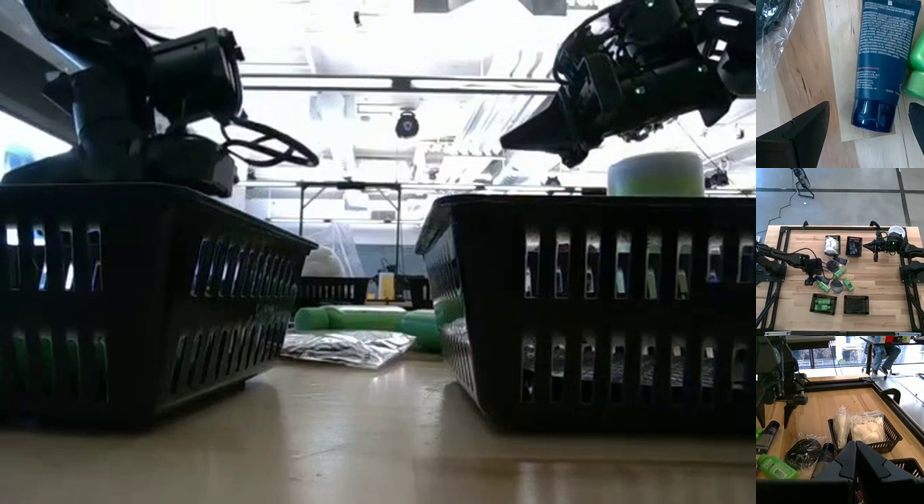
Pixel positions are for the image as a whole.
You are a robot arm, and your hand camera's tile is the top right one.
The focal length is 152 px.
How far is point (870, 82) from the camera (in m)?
0.094
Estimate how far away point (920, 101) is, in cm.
11.9
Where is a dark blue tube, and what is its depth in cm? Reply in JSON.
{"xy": [883, 70], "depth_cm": 9.5}
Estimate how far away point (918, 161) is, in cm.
12.1
